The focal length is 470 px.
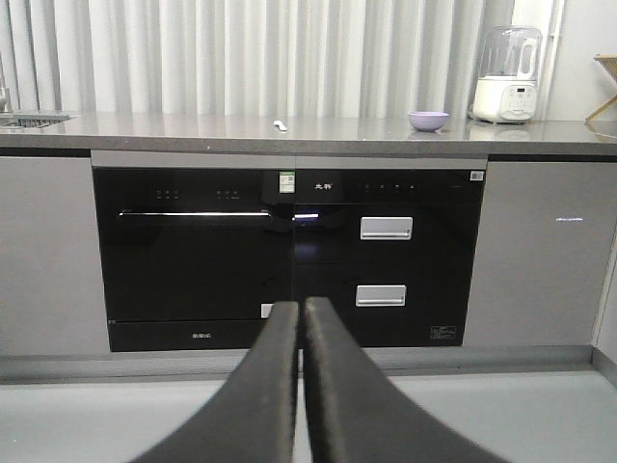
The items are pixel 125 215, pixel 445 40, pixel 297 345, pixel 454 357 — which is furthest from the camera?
pixel 445 40

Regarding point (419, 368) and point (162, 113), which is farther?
point (162, 113)

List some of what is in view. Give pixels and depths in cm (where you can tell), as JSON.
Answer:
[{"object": "grey countertop", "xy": [193, 128]}, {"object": "pale spoon", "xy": [279, 124], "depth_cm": 163.5}, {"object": "sink", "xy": [30, 119], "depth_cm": 177.8}, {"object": "lavender bowl", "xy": [427, 121], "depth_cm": 156.5}]

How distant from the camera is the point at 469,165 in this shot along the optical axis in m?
1.46

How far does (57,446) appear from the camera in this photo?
1.34m

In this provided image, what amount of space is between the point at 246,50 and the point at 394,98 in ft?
2.13

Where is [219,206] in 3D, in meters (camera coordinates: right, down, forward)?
(-0.235, -0.018, 1.448)

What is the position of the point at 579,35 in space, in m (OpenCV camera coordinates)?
(1.152, -0.725, 1.965)

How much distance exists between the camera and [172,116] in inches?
73.10

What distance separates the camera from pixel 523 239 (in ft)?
5.08

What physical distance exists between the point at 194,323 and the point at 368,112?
1.12 metres

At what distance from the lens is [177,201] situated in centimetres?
143.1

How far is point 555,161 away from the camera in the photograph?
147.1 centimetres

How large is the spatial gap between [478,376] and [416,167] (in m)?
0.79

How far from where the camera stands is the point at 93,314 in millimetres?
1521

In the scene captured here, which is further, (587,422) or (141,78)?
(141,78)

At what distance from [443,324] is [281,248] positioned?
0.62m

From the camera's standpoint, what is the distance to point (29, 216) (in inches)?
55.25
